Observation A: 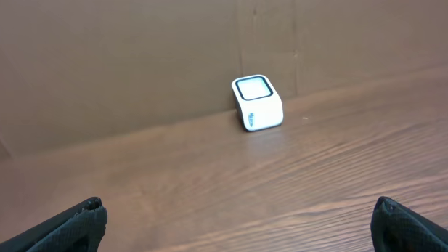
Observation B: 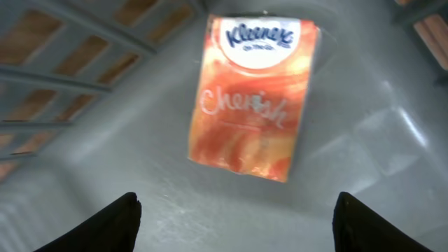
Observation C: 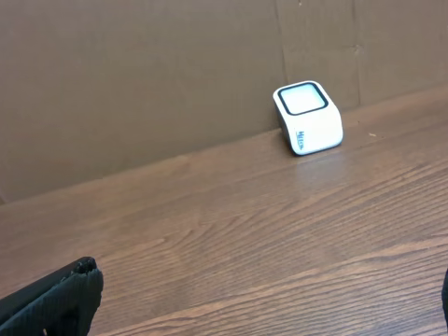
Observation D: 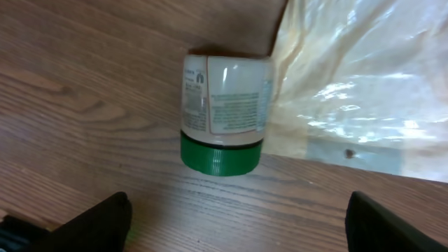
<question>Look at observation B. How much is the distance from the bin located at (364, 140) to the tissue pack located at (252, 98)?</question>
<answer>Just about 7.1 cm.</answer>
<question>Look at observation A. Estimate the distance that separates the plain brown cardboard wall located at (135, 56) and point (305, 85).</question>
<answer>Straight line: 45.4 cm.</answer>
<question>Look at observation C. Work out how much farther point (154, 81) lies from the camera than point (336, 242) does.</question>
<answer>Point (154, 81) is farther by 27.5 cm.</answer>
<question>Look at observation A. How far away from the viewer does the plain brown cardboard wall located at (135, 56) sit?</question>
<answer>About 56.5 cm.</answer>
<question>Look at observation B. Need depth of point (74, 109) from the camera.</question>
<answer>13.3 cm.</answer>
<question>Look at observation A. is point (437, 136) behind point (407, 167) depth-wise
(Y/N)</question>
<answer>Y</answer>
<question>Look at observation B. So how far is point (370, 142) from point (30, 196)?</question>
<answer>Estimated: 24.0 cm.</answer>
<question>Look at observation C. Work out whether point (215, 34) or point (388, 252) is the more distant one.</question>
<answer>Point (215, 34) sits farther back.</answer>
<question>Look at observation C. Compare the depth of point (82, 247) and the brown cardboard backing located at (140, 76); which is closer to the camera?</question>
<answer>Going with point (82, 247).</answer>
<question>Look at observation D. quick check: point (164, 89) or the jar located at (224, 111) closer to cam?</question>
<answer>It's the jar located at (224, 111).</answer>
